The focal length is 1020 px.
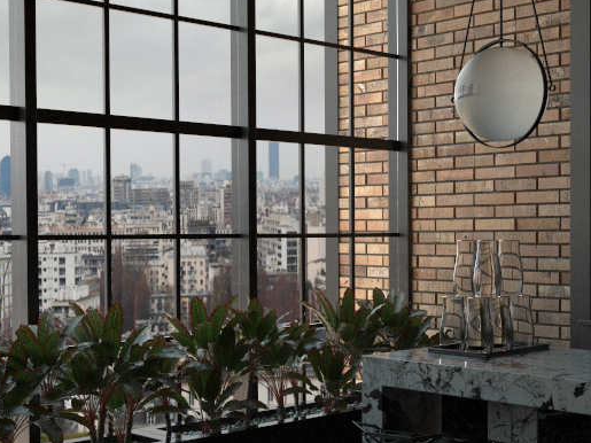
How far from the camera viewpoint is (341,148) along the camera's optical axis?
19.1ft

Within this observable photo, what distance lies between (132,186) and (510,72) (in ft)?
6.86

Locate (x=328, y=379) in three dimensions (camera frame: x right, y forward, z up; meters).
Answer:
(0.17, 5.12, -0.80)

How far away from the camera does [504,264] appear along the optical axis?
3.75 m

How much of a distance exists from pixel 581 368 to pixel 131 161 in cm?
249

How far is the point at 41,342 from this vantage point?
4.19 meters

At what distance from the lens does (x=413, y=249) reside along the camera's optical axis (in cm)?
609

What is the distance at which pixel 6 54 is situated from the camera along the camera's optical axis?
449 cm

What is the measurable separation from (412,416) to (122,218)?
1.84 m

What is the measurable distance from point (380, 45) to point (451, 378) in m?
3.10

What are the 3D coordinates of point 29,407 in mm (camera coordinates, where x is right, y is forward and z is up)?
(-994, 3852, -699)

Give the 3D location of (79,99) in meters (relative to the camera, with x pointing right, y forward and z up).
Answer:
(-0.98, 4.72, 0.56)

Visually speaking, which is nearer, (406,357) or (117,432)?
(406,357)

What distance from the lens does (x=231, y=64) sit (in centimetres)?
531

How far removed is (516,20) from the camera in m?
5.56

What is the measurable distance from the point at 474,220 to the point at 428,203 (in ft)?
1.17

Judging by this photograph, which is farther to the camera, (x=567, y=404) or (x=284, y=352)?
(x=284, y=352)

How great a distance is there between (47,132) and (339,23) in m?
1.96

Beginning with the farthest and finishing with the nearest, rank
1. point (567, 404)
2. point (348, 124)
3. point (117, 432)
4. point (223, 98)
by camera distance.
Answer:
1. point (348, 124)
2. point (223, 98)
3. point (117, 432)
4. point (567, 404)

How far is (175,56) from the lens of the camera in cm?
506

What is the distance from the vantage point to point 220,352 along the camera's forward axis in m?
4.63

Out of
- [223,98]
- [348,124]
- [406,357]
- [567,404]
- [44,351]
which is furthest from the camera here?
[348,124]
